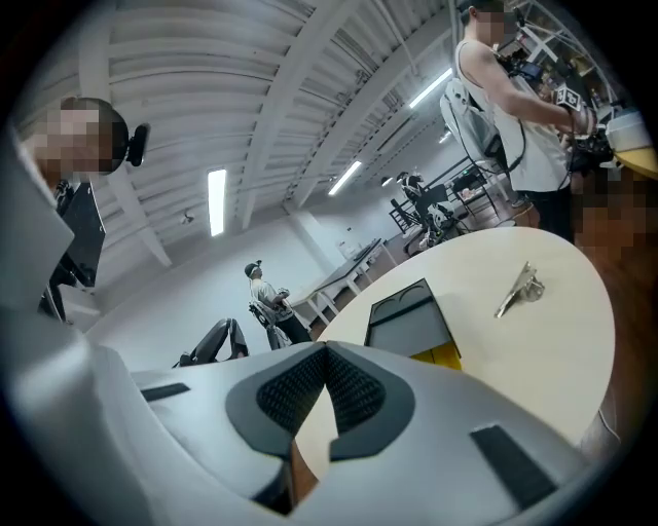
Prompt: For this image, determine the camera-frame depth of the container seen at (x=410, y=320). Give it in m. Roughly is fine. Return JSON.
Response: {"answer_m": 0.3}

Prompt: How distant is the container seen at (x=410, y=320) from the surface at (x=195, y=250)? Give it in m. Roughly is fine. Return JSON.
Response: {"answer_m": 3.3}

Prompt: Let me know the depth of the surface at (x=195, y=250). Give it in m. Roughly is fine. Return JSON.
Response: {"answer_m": 2.3}

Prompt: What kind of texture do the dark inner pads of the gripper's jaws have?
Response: A bumpy, grid-like texture

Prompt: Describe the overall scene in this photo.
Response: A gripper with grey jaws is held near a round, pale table with a dark, flat item with a yellow part and a small metallic object on it. Several people stand around a large white room, some wearing backpack-like gear. The ceiling has exposed beams and long, bright light fixtures.

